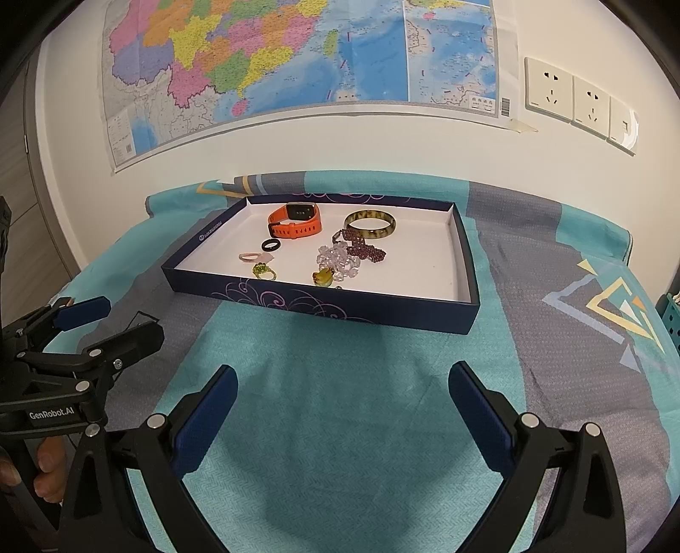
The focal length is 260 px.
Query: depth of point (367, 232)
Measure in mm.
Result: I'd say 281 mm.
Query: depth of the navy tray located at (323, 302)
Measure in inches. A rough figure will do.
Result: Estimated at 8 in.
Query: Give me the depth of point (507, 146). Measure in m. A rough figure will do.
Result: Close to 0.28 m.
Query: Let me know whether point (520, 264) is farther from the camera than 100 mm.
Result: Yes
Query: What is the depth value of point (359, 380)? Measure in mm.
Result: 160 mm or so.
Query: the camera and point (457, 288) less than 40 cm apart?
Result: Yes
